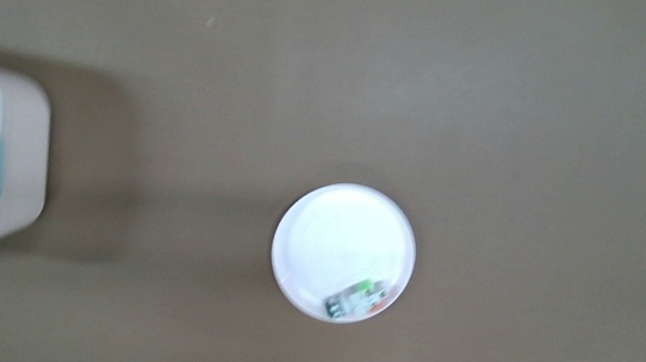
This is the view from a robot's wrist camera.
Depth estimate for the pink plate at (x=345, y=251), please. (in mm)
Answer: 612
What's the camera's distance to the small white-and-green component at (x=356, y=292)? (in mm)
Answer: 603
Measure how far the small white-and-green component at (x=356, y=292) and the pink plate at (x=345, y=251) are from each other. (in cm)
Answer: 5.5
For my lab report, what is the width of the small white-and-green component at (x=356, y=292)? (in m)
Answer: 0.041
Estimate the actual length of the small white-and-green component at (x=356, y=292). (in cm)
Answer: 8.5
